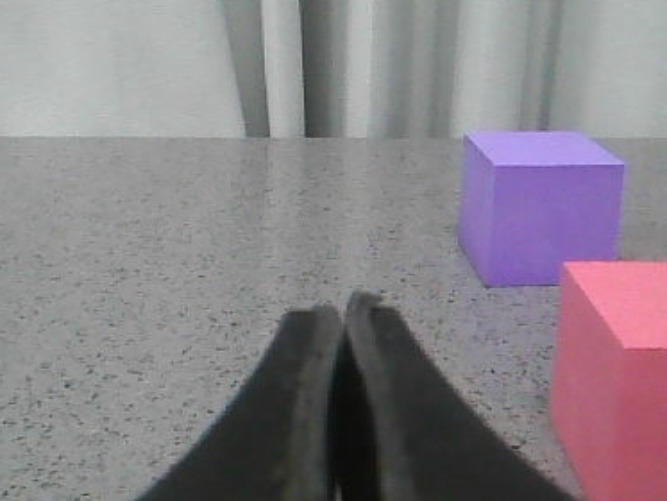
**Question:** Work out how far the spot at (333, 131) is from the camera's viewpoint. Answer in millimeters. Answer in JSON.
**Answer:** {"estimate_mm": 683}

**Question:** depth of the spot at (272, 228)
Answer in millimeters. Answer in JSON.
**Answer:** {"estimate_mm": 481}

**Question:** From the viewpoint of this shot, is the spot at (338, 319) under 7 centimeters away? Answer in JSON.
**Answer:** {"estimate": false}

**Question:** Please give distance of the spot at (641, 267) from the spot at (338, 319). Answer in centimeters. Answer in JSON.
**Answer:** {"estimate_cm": 19.8}

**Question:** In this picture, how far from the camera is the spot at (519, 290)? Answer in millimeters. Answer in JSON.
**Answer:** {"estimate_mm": 409}

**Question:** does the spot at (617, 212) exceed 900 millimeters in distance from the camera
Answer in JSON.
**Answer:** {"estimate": false}

